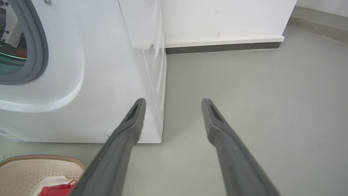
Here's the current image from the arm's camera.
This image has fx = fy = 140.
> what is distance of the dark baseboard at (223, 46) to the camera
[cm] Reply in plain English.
About 84.4 cm.
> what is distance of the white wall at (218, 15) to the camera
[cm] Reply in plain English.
About 71.5 cm.
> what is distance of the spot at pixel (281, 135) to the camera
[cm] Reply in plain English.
About 51.1 cm.
